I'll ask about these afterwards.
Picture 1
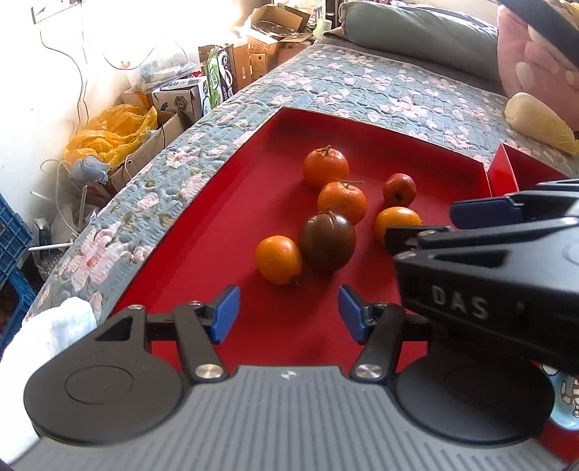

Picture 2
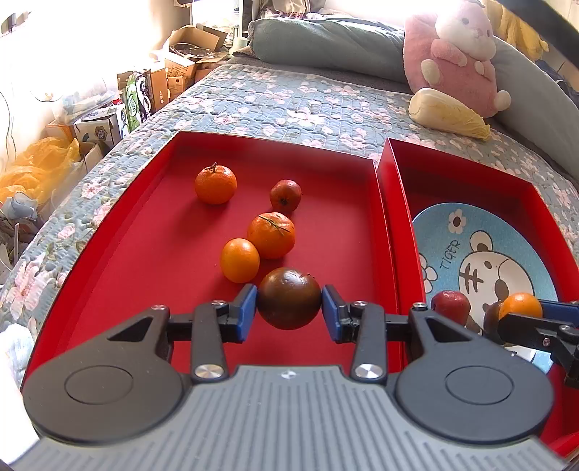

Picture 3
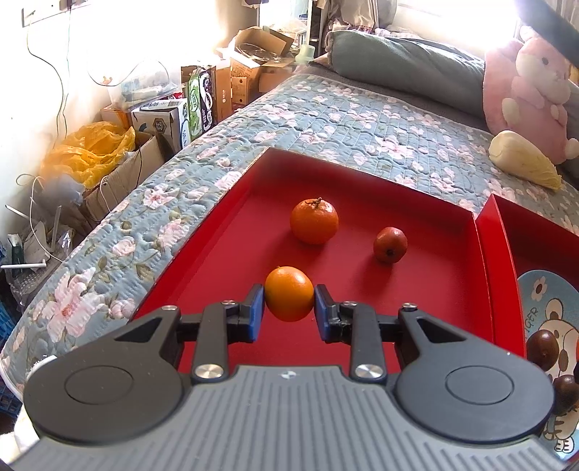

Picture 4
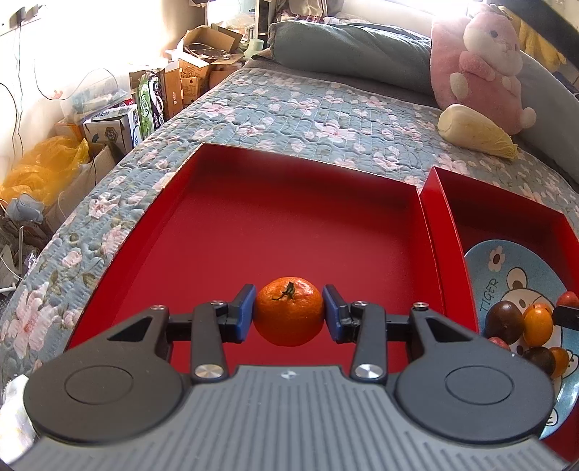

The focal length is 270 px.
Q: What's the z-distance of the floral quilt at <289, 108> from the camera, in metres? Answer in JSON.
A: {"result_m": 0.441}
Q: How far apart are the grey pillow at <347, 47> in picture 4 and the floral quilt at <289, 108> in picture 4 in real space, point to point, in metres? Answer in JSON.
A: {"result_m": 0.338}
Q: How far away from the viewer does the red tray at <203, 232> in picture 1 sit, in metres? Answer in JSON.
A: {"result_m": 0.215}
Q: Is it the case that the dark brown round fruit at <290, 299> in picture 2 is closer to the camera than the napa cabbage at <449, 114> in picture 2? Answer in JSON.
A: {"result": true}
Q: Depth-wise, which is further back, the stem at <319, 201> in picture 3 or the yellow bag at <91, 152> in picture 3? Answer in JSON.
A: {"result": "yellow bag"}
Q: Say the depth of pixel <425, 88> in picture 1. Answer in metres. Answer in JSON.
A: {"result_m": 0.430}
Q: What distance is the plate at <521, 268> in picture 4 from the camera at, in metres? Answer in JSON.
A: {"result_m": 0.213}
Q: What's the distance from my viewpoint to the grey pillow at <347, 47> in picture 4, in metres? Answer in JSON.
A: {"result_m": 0.584}
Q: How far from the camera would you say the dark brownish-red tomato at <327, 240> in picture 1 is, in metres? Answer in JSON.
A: {"result_m": 0.174}
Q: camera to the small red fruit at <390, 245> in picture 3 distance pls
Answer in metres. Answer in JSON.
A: {"result_m": 0.216}
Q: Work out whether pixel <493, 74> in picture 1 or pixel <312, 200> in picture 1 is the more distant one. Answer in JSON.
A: {"result": "pixel <493, 74> in picture 1"}
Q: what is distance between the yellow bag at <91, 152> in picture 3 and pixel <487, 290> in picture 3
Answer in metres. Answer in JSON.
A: {"result_m": 1.101}
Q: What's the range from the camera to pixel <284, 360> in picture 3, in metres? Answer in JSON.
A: {"result_m": 0.165}
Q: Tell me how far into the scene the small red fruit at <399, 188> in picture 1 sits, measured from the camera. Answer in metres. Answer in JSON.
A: {"result_m": 0.217}
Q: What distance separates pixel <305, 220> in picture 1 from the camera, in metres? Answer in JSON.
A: {"result_m": 0.223}
